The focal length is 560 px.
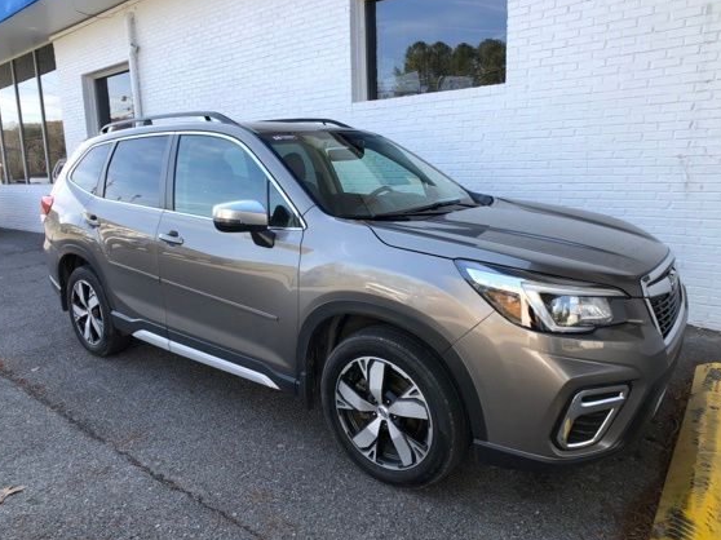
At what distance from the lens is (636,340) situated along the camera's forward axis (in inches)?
88.1

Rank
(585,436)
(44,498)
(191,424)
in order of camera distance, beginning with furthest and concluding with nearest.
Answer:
(191,424), (44,498), (585,436)

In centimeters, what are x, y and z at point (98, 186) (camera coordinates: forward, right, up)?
(429, -201, 64)

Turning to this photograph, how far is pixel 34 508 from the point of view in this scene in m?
2.61

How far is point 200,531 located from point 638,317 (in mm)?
2077

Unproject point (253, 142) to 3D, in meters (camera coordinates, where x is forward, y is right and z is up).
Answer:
(3.19, -0.61, 0.72)

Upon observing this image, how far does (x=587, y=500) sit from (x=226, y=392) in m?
2.33

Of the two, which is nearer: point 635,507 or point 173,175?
point 635,507

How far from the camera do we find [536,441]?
7.29 ft

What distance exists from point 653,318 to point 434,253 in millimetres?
952

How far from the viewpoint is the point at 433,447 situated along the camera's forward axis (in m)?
2.45

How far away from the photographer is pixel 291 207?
9.66ft

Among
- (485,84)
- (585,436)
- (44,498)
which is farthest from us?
(485,84)

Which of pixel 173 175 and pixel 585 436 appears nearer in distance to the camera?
pixel 585 436

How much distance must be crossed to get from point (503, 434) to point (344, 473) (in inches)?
37.9

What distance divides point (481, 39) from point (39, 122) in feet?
39.3

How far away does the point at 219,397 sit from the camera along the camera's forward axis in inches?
148

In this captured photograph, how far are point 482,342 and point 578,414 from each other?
17.8 inches

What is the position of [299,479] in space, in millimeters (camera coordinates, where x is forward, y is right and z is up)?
(2819, -311, -1062)

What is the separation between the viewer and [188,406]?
3.64m

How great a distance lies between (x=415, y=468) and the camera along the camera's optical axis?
2.56 meters

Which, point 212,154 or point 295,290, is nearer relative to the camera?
point 295,290

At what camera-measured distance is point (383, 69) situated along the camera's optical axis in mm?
6881
